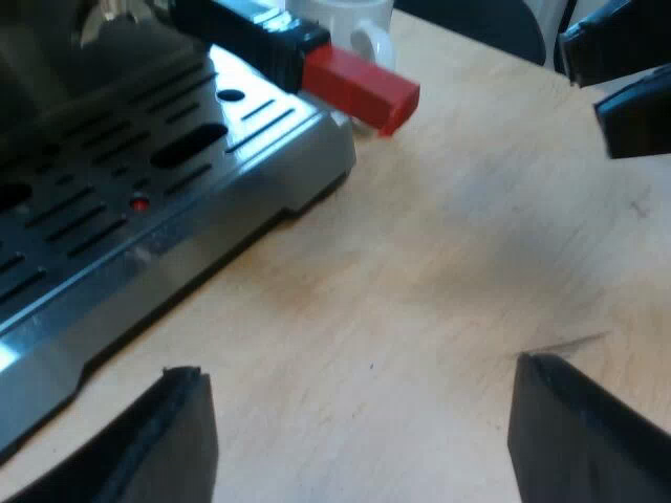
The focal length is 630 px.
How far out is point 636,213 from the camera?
470mm

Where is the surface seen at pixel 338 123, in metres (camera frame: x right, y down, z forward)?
(-0.004, -0.095, 0.417)

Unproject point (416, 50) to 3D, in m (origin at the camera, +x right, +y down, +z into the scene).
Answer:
(0.069, -0.206, 0.608)

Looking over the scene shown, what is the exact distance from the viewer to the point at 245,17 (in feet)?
0.874

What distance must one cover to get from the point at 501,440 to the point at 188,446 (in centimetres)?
25.3

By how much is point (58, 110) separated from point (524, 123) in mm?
361

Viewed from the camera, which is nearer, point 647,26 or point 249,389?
point 647,26

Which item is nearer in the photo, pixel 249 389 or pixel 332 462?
pixel 332 462

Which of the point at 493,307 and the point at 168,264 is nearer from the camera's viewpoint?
the point at 168,264

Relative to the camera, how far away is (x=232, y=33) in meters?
0.272

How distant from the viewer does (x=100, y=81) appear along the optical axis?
396 millimetres

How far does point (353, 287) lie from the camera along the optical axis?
0.388 meters

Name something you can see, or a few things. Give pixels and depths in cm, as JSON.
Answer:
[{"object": "white mug", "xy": [361, 25], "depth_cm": 45.2}, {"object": "slotted drip tray", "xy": [242, 147], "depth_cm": 37.8}, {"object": "espresso machine", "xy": [126, 210], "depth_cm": 33.1}, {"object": "desk", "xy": [440, 262], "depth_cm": 41.1}]

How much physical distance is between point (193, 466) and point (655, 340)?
1.151ft

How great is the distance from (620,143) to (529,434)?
14.5cm

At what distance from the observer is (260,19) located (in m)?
0.265

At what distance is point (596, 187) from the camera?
0.487 metres

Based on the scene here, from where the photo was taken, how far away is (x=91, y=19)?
31.8cm
